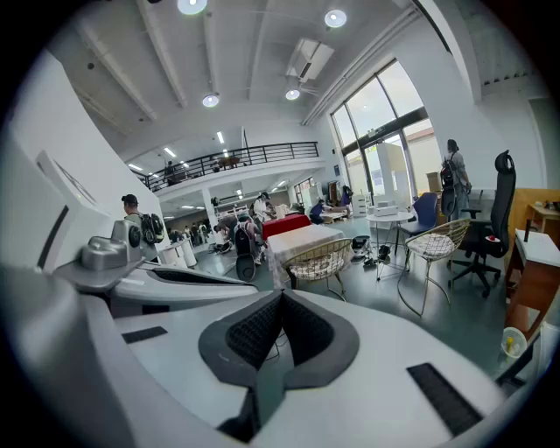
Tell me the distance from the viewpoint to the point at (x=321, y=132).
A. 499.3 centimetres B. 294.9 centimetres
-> A
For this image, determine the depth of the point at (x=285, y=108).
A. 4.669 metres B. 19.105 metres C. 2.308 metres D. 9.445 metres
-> A
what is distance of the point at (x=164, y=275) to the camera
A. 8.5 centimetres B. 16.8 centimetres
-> A
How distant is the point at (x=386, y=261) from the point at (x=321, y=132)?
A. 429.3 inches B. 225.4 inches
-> B
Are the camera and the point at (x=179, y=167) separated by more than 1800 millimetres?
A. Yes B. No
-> A
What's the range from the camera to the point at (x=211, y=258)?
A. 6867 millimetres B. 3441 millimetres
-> B
